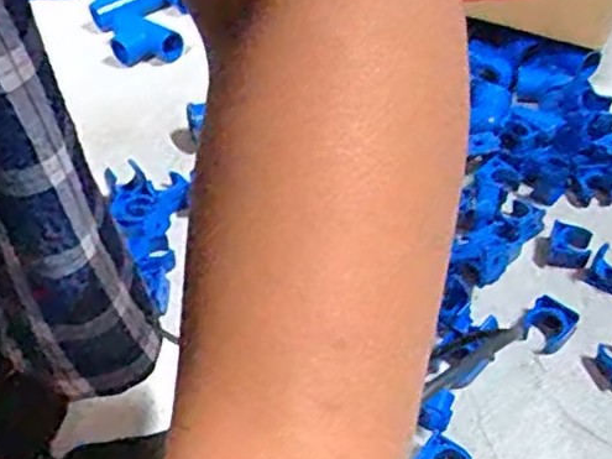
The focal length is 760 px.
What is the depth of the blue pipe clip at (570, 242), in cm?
49.8
